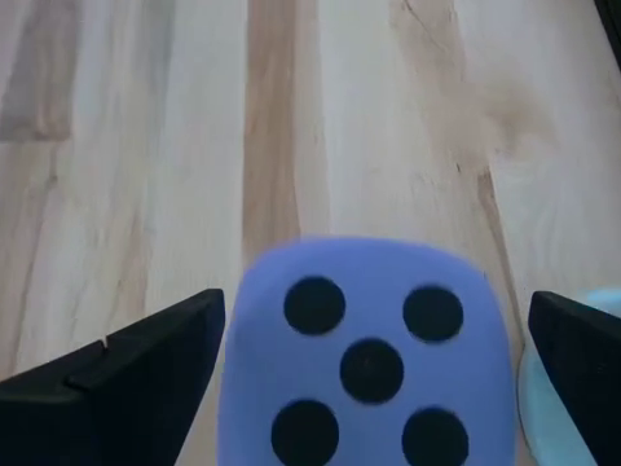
**What is the distance between the camera and point (20, 245)?**
21.2cm.

**Say the depth of point (331, 167).**
22.4cm.

**what is distance between point (295, 109) and point (20, 245)**
15.4cm.

**From point (551, 48), how far is point (349, 23)?**
12.7cm.

**Give me the depth of point (295, 109).**
23.7cm.

**What distance separates point (349, 23) from the camera?**
25.9cm.

**Find the distance between point (104, 88) and the camera.**
24.5cm.

**What is the depth value of point (551, 48)?**
25.0cm.

